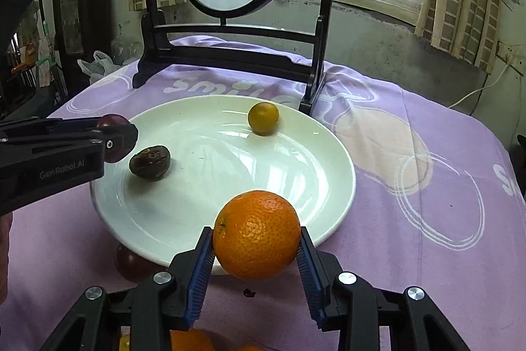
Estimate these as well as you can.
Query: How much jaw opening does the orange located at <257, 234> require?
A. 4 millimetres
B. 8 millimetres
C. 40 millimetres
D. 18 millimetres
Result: C. 40 millimetres
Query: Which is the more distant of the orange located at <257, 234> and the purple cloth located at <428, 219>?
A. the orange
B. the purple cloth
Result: B. the purple cloth
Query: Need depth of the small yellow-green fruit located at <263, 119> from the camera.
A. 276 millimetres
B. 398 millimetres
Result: A. 276 millimetres
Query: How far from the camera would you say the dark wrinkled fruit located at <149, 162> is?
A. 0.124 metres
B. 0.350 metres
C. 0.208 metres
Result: C. 0.208 metres
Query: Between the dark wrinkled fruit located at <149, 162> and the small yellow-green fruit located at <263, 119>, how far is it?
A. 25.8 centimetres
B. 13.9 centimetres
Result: B. 13.9 centimetres
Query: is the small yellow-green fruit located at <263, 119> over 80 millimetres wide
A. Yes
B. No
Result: B. No
